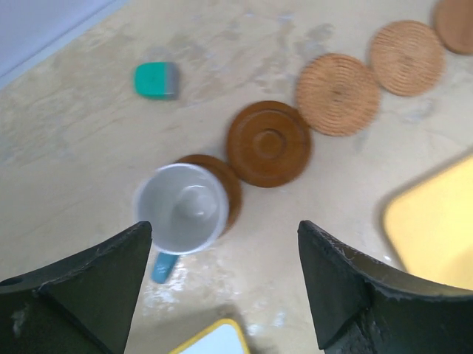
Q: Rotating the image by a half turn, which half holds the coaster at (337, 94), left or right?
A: left
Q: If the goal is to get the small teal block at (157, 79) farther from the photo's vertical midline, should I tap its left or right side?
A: right
